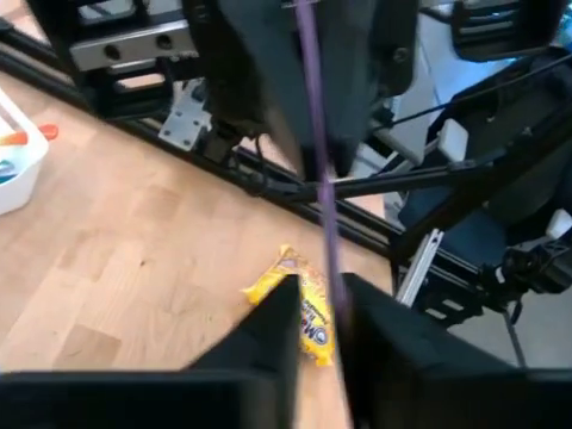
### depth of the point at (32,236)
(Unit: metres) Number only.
0.398

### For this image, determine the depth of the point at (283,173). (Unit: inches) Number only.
25.2

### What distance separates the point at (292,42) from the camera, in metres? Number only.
0.103

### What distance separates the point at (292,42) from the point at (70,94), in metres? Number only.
0.527

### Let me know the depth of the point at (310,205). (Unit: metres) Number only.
0.638

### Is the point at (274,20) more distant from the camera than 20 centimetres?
Nope.

